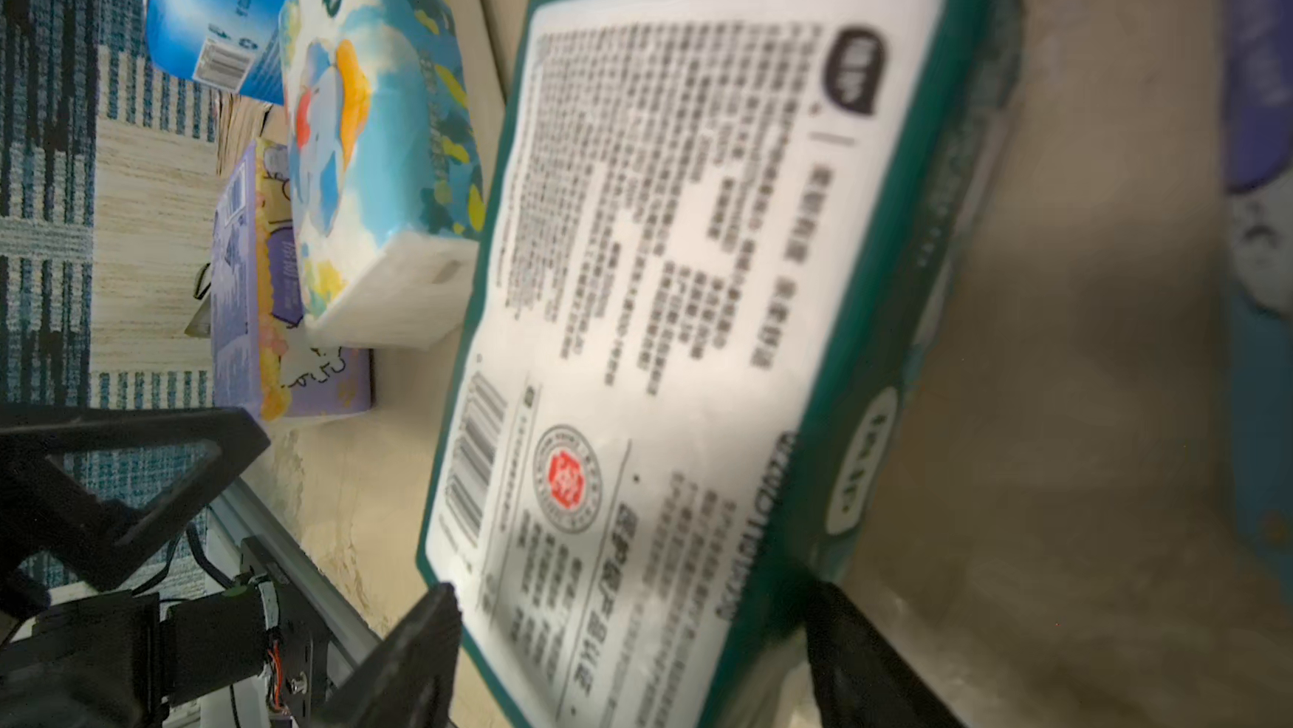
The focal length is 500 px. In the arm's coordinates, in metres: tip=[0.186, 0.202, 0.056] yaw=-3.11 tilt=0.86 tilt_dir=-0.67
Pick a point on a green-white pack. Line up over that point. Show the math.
Green-white pack: at (747, 151)
Where the gripper would land: (636, 618)
Gap right in the image ≈ 0.030 m
Gap up in the image ≈ 0.074 m
Image right, in the arm's axes = (cos(yaw), sin(yaw)) = (cos(-3.11), sin(-3.11)) = (-1.000, -0.032)
Image up, in the arm's axes = (-sin(yaw), cos(yaw)) = (0.032, -1.000)
Move = gap right · image right + gap up · image up = 0.030 · (-1.000, -0.032) + 0.074 · (0.032, -1.000) = (-0.028, -0.075) m
New position = tip + move = (0.186, 0.202) + (-0.028, -0.075) = (0.158, 0.127) m
Length of the move = √((-0.028)² + (-0.075)²) = 0.080 m
Already lined up (within 0.02 m)? 0.080 ≥ 0.02, so no
